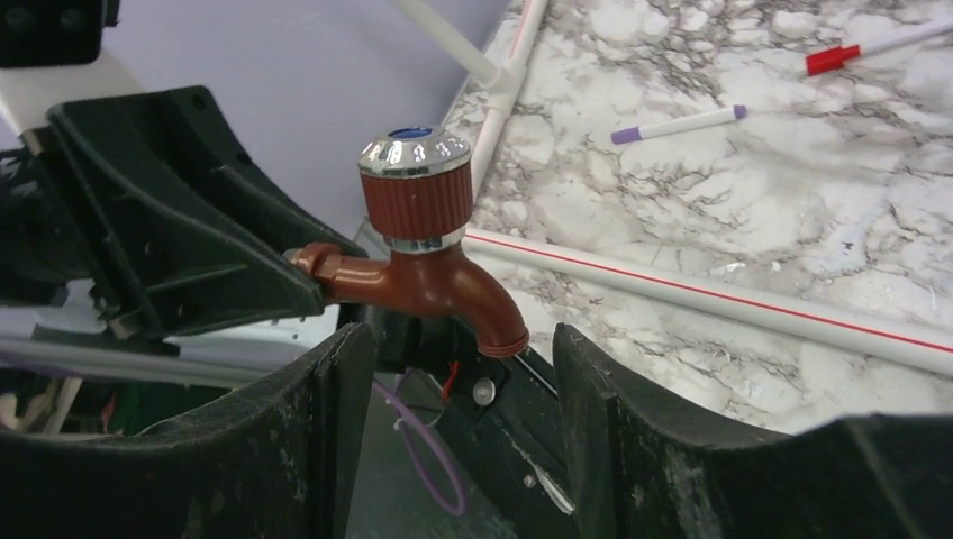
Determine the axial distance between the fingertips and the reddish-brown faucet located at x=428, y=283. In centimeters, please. Roughly 2.6 cm.
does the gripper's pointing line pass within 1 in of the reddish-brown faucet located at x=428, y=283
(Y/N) Y
